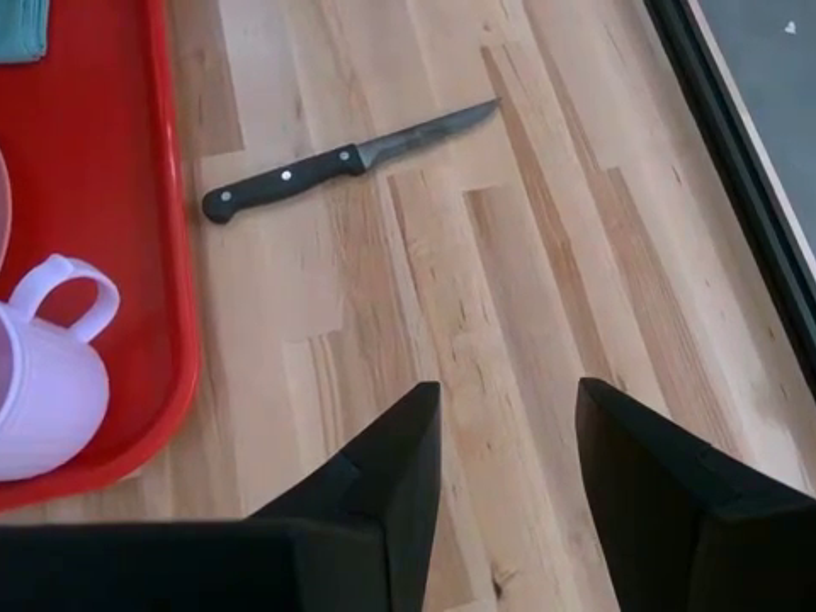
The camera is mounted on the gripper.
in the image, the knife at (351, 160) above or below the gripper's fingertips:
above
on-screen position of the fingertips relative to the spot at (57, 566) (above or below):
above
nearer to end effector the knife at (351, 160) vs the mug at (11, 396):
the mug
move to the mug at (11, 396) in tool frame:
left 19.5 cm, down 5.8 cm and forward 10.4 cm
